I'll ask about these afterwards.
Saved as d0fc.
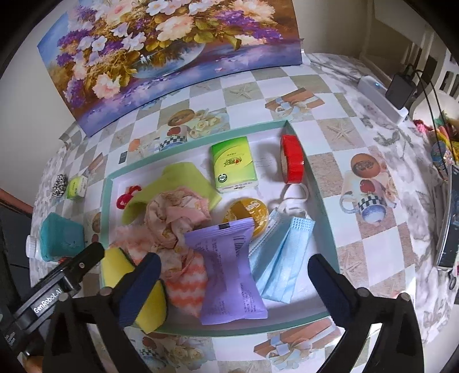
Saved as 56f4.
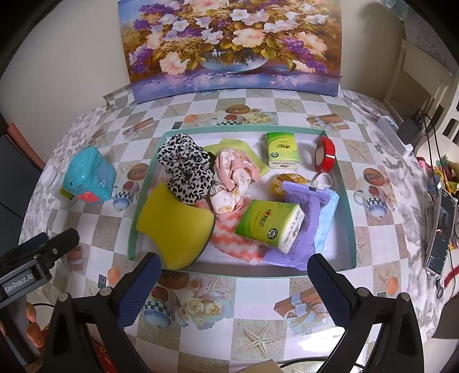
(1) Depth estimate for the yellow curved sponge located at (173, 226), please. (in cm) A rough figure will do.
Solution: Around 19 centimetres
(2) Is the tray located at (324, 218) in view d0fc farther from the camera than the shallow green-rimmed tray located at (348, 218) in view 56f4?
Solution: No
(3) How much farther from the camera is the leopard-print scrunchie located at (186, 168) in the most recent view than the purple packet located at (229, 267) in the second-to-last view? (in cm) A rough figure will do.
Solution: 8 centimetres
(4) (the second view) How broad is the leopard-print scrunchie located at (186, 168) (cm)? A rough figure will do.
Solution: Around 5 centimetres
